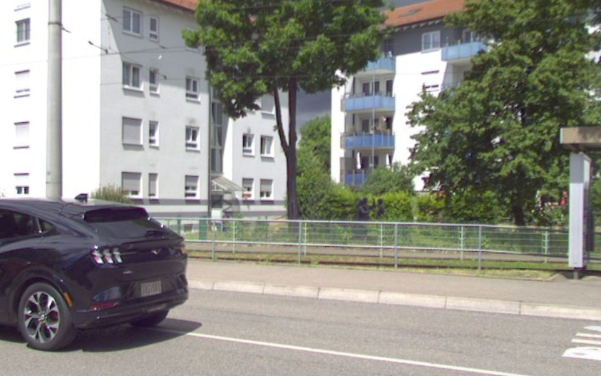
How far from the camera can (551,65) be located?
25270 millimetres

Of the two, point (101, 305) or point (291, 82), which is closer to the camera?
point (101, 305)

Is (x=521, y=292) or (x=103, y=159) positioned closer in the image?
(x=521, y=292)

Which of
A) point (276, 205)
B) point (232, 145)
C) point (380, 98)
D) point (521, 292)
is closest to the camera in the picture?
point (521, 292)

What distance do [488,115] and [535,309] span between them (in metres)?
16.2

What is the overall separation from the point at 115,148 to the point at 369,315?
88.6 ft

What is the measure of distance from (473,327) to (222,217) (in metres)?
32.2

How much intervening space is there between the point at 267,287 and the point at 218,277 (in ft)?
13.7

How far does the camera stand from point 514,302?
33.0 feet

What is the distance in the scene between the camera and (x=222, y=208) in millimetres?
42751

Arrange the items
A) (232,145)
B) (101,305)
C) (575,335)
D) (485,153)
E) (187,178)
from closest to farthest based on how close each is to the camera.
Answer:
(101,305)
(575,335)
(485,153)
(187,178)
(232,145)

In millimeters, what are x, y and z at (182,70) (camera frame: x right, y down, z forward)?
(-6535, -6305, 38737)

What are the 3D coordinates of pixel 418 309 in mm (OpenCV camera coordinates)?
(1666, 1699, 10502)

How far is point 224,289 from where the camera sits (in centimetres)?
737

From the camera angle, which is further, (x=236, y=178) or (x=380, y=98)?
(x=380, y=98)

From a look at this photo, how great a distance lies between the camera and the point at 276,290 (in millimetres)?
11657

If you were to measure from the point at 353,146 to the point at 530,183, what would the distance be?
2769cm

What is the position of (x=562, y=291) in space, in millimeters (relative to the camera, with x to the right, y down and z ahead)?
(3849, 1502, 11141)

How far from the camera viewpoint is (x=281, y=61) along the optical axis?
2601 centimetres

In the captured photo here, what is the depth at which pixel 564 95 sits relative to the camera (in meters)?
24.1

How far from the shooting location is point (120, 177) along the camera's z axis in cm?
3475

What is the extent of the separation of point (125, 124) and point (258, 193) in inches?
467

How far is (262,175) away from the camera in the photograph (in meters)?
45.1
